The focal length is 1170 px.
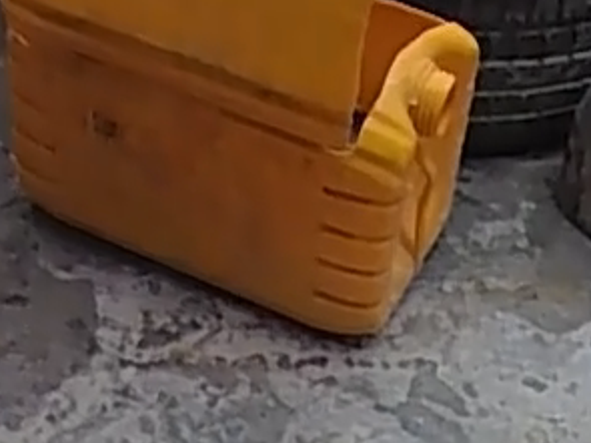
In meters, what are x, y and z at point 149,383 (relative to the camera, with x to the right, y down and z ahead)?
(-0.129, 0.143, 1.041)

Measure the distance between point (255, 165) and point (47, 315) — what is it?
269mm

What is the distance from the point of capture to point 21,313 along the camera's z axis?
1.10 meters

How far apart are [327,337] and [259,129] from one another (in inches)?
9.31

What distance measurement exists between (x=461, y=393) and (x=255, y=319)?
0.20 meters

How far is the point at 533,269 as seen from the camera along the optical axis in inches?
47.22

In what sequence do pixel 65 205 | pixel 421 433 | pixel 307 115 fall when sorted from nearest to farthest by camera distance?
pixel 307 115
pixel 421 433
pixel 65 205

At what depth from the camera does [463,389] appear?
3.507 feet

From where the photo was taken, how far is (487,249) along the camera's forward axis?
1216mm

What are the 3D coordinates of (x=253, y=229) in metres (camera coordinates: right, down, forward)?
(-0.037, 0.007, 1.039)

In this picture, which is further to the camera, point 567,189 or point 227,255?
point 567,189

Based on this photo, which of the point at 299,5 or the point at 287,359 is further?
the point at 287,359

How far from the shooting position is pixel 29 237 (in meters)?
1.18

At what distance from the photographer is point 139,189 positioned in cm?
107.8

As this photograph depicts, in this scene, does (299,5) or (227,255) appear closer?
(299,5)

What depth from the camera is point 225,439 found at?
3.303 feet

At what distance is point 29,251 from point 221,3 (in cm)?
37.2

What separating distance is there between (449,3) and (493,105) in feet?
0.49

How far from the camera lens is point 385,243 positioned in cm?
98.6

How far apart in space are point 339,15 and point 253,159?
154 mm

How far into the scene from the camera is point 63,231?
1191 millimetres

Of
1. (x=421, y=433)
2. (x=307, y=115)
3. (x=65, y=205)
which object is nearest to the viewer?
(x=307, y=115)

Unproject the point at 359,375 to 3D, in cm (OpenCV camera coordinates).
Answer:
(5.8, 14.1, 107.3)
